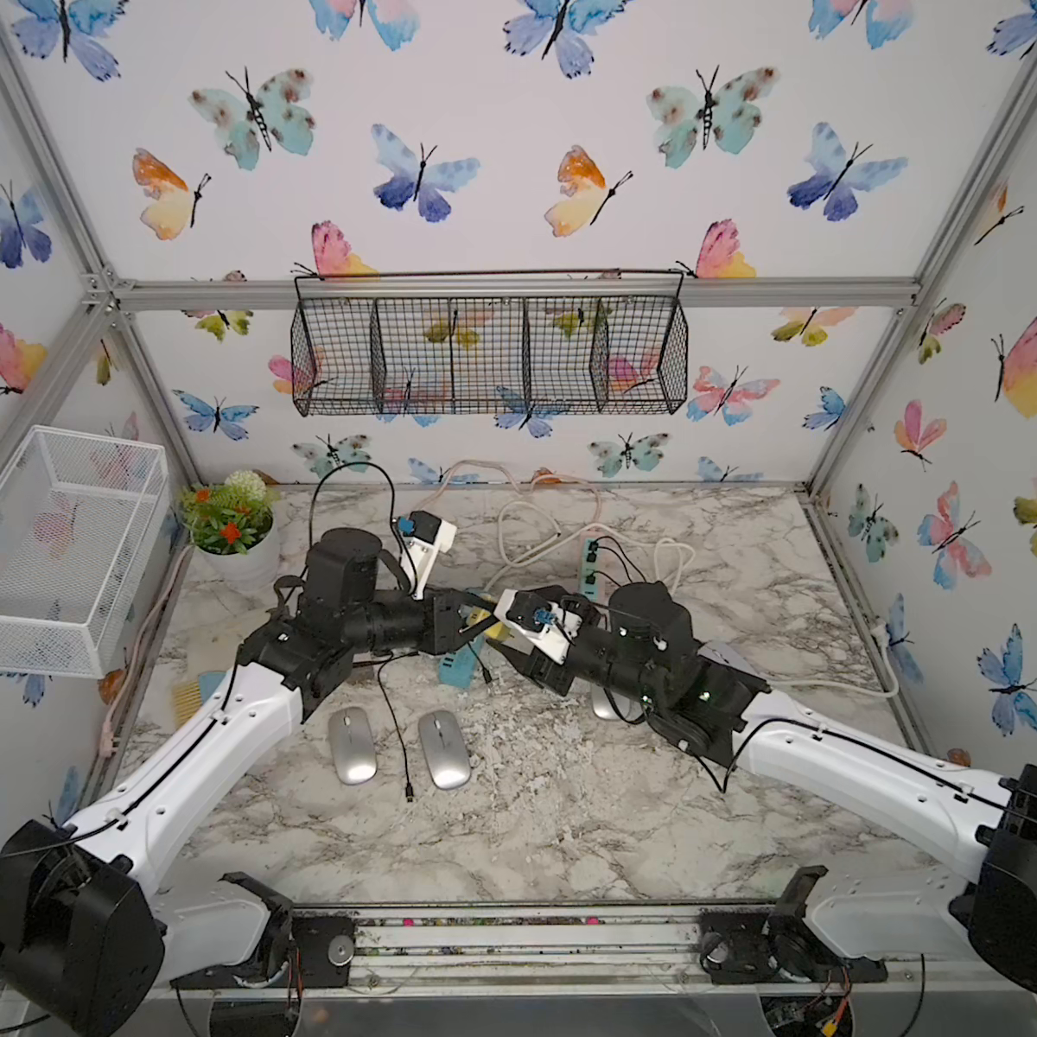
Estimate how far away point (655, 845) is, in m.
0.84
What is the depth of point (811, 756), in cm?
50.9
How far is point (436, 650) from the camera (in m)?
0.65
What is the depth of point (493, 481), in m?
1.29
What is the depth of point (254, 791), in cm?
87.9
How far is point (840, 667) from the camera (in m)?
0.99
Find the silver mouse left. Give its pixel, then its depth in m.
(351, 731), 0.909 m
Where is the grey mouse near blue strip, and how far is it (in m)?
(446, 753), 0.889 m
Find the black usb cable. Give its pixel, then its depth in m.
(410, 794), 0.870 m
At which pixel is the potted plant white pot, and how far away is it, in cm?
(219, 568), 102.5 cm
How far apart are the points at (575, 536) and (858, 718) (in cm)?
50.3
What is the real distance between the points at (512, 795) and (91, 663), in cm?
53.3
